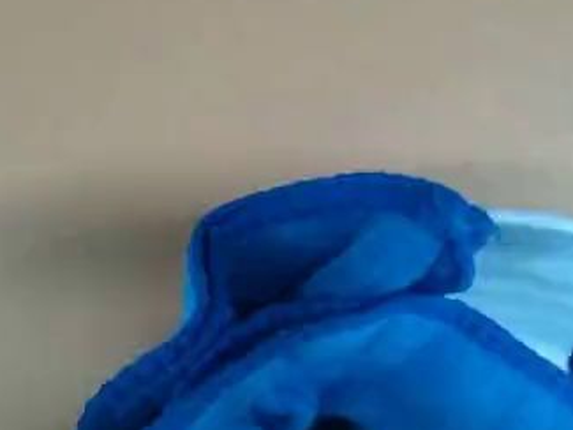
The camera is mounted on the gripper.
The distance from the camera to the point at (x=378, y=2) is 17.5 cm.
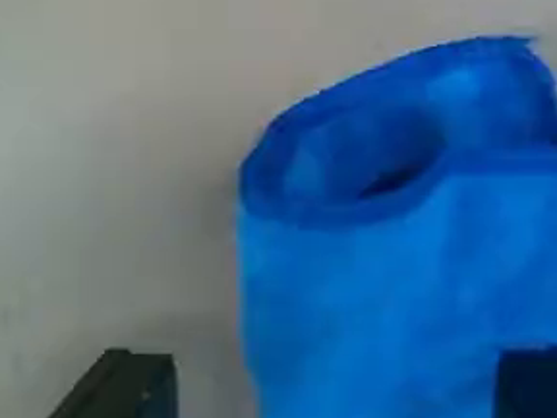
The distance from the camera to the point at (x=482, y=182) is 15.2 cm.
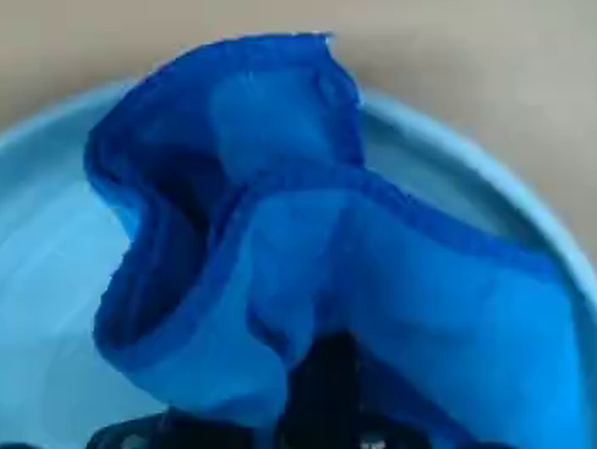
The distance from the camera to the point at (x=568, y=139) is 16.9 cm.
